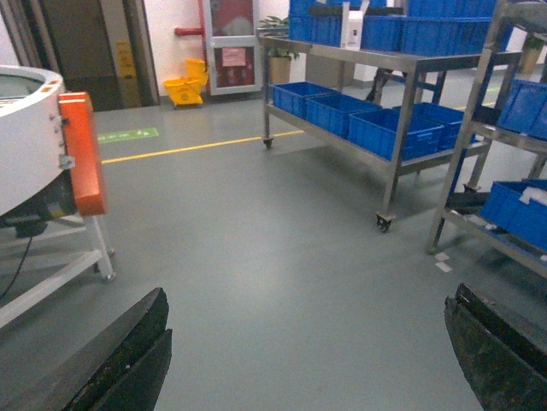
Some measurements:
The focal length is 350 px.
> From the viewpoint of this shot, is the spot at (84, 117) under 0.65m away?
No
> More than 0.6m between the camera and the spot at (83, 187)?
Yes
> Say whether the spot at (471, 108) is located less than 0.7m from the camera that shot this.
No
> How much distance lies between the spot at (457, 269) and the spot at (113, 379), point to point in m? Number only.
1.82
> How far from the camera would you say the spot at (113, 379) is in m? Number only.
0.07
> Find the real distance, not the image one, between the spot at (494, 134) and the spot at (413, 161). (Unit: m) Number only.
0.50
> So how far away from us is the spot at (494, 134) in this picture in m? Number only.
1.32
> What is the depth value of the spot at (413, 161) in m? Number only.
1.80
